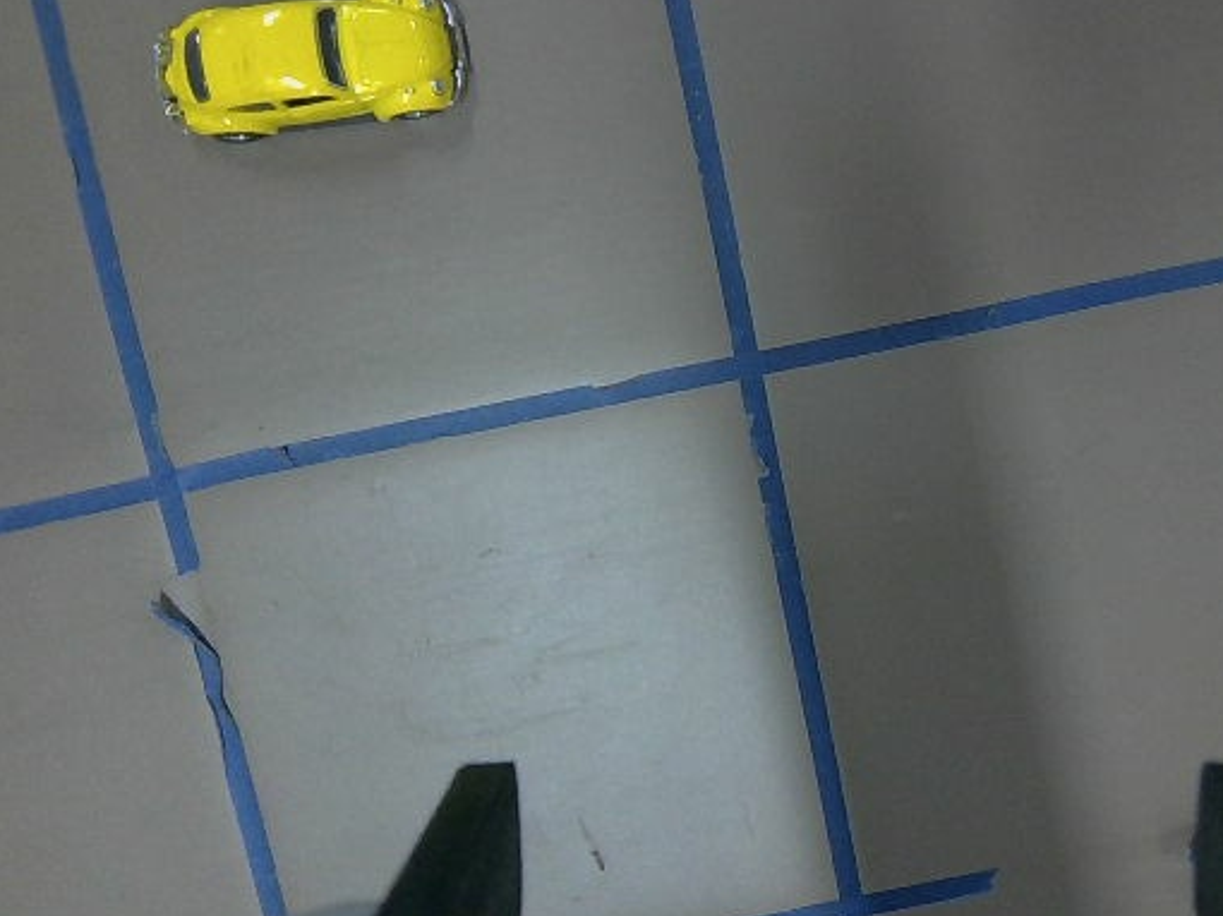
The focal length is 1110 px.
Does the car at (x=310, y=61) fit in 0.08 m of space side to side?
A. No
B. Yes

B. Yes

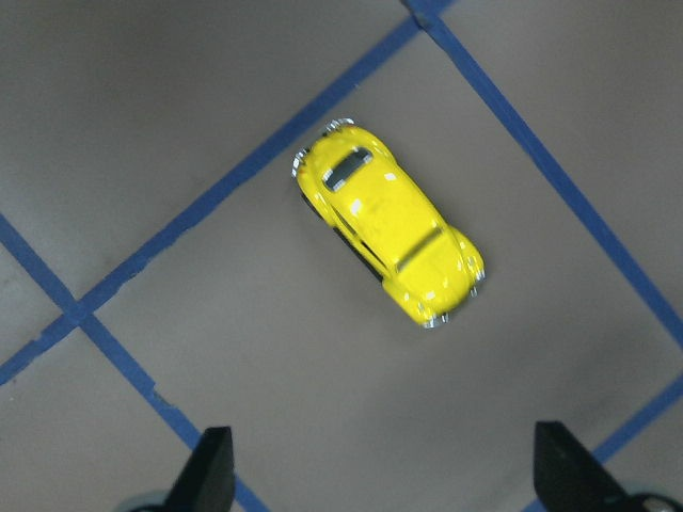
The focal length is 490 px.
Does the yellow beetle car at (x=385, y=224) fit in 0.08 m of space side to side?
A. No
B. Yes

B. Yes

